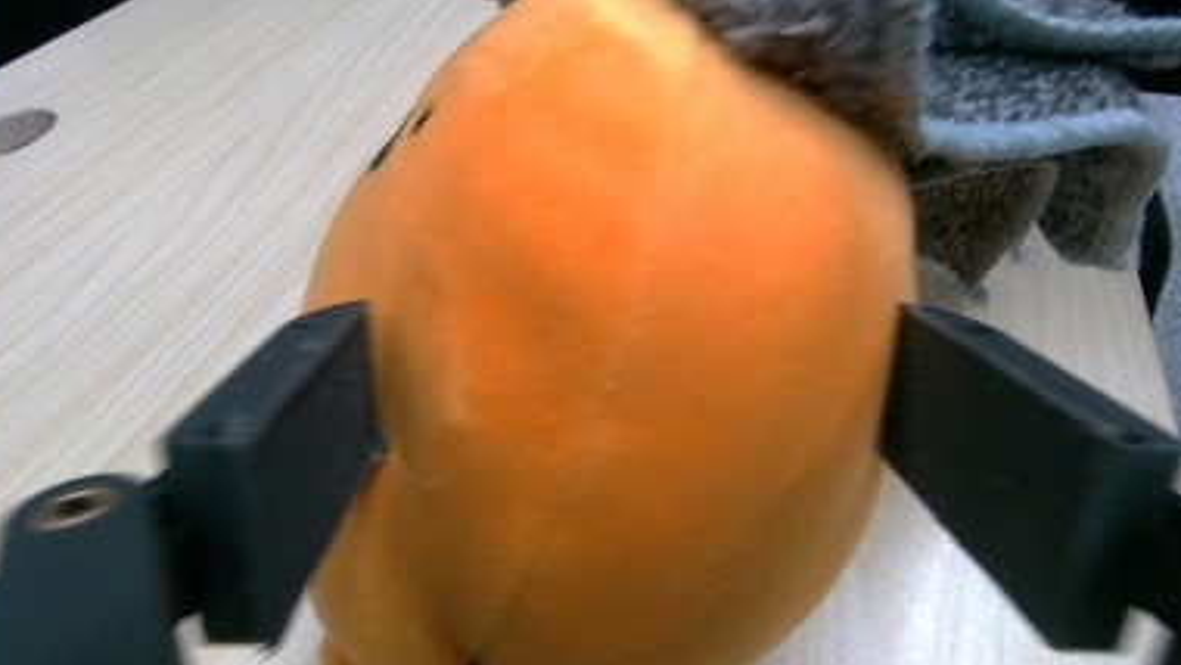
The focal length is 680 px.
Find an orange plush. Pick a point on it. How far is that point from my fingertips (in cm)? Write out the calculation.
Where the fingertips would meet: at (626, 340), depth ≈ 11.4 cm
Orange plush: at (616, 247), depth ≈ 8.3 cm
Forward = object depth - fingertip depth = 8.3 - 11.4 = -3.1 cm
Right of the fingertips ≈ -0.4 cm
Down from the fingertips ≈ -1.3 cm
Total distance = √(forward² + right² + down²) = √((-3.1)² + (-0.4)² + (-1.3)²) = 3.4 cm
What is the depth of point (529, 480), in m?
0.08
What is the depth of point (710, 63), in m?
0.09
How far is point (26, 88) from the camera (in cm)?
39.9
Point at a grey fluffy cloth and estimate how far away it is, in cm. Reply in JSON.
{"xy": [955, 45], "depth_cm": 11.4}
